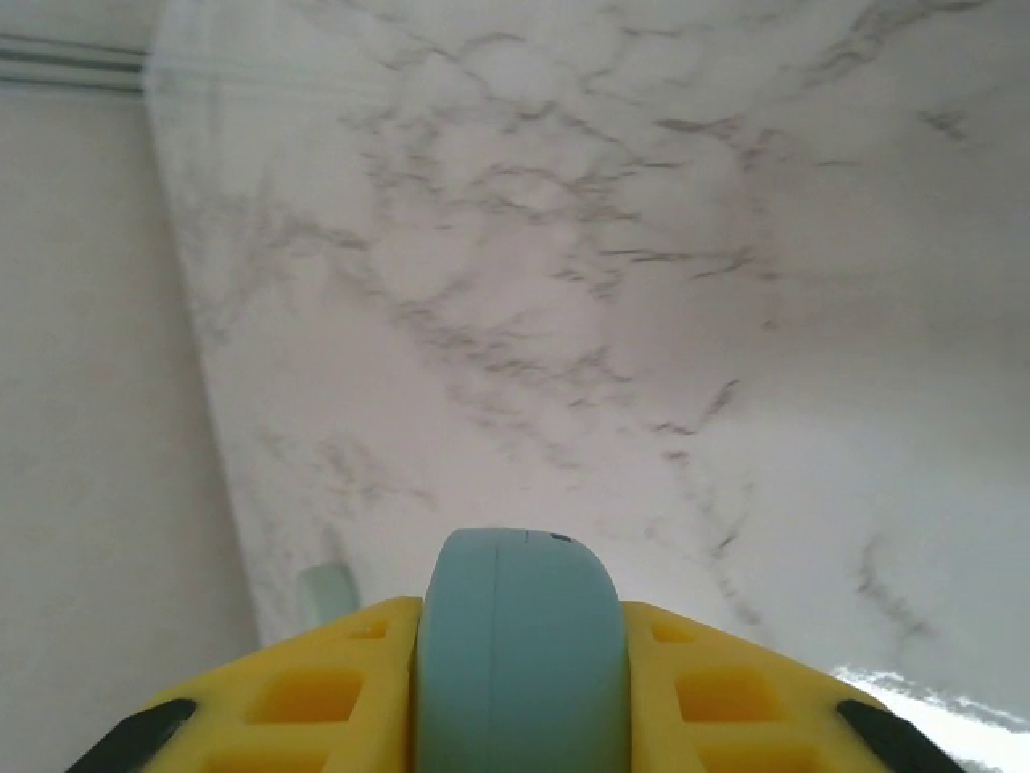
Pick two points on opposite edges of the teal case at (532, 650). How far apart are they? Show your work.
Real size ≈ 2.4 cm
Edges: (416, 650), (625, 650)
Size in pixels = 625 - 416 = 209 px
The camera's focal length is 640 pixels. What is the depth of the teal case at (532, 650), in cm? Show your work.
Depth = focal length × real size / size in pixels = 640 × 2.4 / 209 = 7.3 cm
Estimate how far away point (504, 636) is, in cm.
7.3
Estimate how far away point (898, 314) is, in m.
0.11
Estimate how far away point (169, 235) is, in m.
0.64
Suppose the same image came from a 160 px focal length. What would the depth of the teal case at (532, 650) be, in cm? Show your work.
Depth = focal length × real size / size in pixels = 160 × 2.4 / 209 = 1.8 cm
